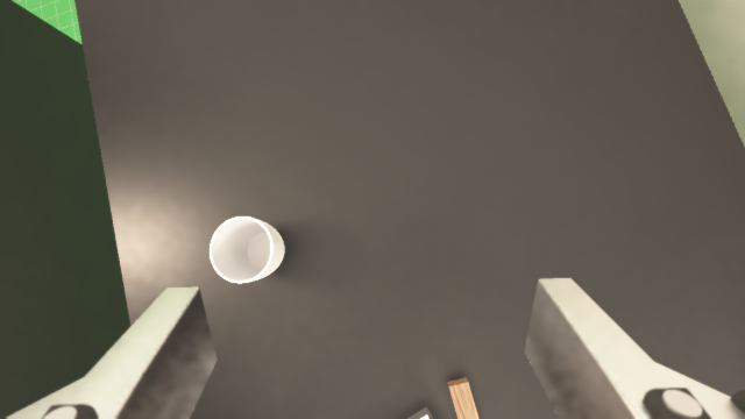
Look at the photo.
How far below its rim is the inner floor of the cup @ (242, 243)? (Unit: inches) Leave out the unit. 2.1
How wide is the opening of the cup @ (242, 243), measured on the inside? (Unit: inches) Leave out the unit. 2.2
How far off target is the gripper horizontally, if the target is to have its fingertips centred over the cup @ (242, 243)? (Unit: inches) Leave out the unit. 5.8
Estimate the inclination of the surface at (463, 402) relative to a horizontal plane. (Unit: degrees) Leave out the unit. 0
